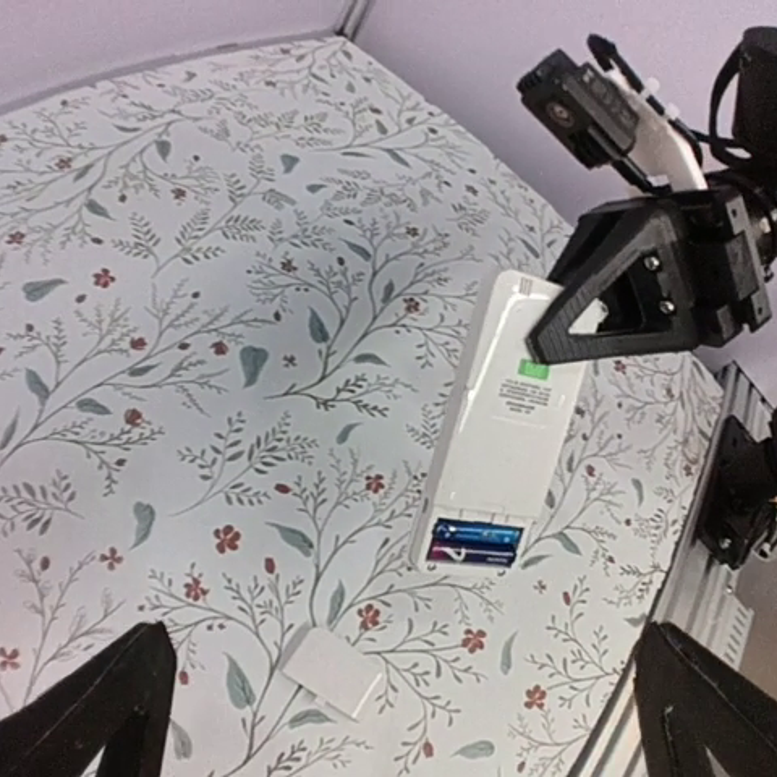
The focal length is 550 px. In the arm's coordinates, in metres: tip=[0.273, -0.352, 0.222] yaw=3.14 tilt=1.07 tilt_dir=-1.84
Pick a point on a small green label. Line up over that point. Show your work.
Small green label: at (534, 371)
Where the gripper would land: (229, 679)
Offset right in the picture ≈ 0.082 m
Offset up in the picture ≈ 0.119 m
Picture right, in the arm's axes = (cos(yaw), sin(yaw)) = (cos(3.14), sin(3.14)) = (-1.000, 0.002)
Picture up, in the arm's axes = (-sin(yaw), cos(yaw)) = (-0.002, -1.000)
Move = offset right × picture right + offset up × picture up = 0.082 × (-1.000, 0.002) + 0.119 × (-0.002, -1.000) = (-0.082, -0.119) m
Target = tip + move = (0.273, -0.352) + (-0.082, -0.119) = (0.191, -0.471) m
Length of the move = √((-0.082)² + (-0.119)²) = 0.145 m
Lined up already (within 0.02 m)? 0.145 ≥ 0.02, so no
